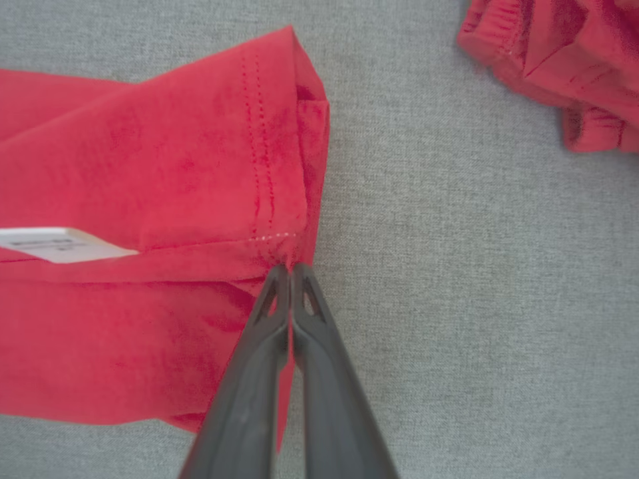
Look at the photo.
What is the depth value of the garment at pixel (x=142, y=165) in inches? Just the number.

4.5

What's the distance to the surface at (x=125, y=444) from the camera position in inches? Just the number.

5.2

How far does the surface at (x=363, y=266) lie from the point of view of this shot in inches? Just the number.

5.6

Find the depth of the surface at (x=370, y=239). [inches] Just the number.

5.6

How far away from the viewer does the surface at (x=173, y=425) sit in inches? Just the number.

5.2

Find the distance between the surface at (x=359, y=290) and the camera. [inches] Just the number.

5.6

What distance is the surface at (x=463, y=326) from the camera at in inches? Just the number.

5.7

